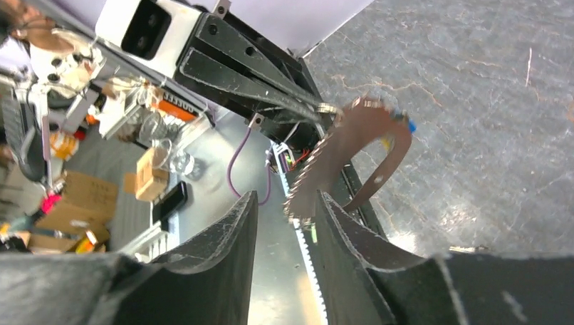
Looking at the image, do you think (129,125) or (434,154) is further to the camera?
(129,125)

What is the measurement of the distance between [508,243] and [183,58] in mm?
441

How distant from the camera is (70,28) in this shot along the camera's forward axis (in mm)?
644

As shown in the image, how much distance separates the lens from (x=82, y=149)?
410.8 centimetres

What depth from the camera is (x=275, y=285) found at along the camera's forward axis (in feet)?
1.883

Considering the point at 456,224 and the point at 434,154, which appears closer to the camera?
the point at 456,224

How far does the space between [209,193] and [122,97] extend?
872 millimetres

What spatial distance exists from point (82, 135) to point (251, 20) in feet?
14.657

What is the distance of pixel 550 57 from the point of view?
446 mm

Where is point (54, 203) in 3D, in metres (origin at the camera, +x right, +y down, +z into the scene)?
(-1.954, 0.344, 2.578)

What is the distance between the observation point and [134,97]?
131.8 cm

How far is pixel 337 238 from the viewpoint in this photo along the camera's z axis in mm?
90

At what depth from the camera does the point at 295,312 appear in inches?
20.95

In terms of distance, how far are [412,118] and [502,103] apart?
0.133 m

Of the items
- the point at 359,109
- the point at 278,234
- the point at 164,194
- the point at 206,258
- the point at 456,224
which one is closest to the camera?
the point at 206,258

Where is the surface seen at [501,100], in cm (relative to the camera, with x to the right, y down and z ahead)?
(33.0, -9.6, 46.4)

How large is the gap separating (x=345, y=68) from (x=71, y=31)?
0.591 m

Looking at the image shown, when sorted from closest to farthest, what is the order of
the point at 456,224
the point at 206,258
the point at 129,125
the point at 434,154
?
the point at 206,258 < the point at 456,224 < the point at 434,154 < the point at 129,125

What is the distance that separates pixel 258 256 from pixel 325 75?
1.407 feet

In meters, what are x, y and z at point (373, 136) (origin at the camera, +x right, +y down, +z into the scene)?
(0.070, -0.021, 0.247)

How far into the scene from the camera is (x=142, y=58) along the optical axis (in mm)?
232

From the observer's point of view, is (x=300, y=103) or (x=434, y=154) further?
(x=434, y=154)

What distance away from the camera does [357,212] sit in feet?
1.756
